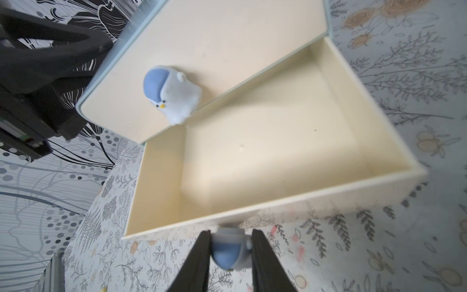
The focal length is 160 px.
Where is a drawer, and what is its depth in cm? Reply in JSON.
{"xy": [294, 146], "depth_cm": 12.1}
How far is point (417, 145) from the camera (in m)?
0.13
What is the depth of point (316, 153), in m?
0.11
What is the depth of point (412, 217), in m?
0.11
